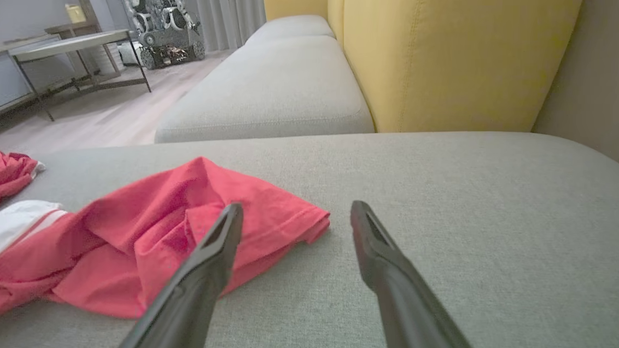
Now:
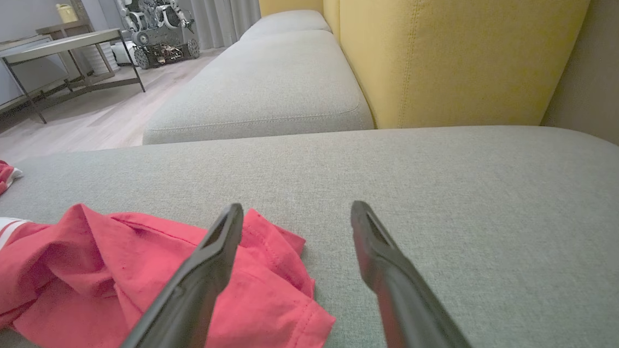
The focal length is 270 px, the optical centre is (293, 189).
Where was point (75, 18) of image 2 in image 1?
[83, 19]
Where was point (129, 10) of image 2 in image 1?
[136, 11]
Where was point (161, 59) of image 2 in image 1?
[167, 60]
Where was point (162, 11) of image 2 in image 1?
[169, 13]
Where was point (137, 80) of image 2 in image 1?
[143, 80]
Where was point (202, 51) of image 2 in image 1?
[207, 53]
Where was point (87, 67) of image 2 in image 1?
[93, 66]
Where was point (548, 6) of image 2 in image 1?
[537, 22]
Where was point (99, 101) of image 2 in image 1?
[106, 100]
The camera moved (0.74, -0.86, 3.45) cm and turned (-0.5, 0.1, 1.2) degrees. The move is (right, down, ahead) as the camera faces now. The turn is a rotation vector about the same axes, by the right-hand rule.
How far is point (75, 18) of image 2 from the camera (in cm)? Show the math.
In image 1: (83, 19)
Lens distortion: too large to triangulate
Estimated depth ≈ 244.9 cm
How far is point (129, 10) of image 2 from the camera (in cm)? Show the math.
In image 1: (136, 11)
Lens distortion: small
With the camera's turn undone = (136, 11) rotated by (0.5, -0.1, -1.2) degrees = (131, 11)
Disparity in x = 131 - 129 = 2 px, too small to triangulate
Estimated depth ≈ 291.7 cm
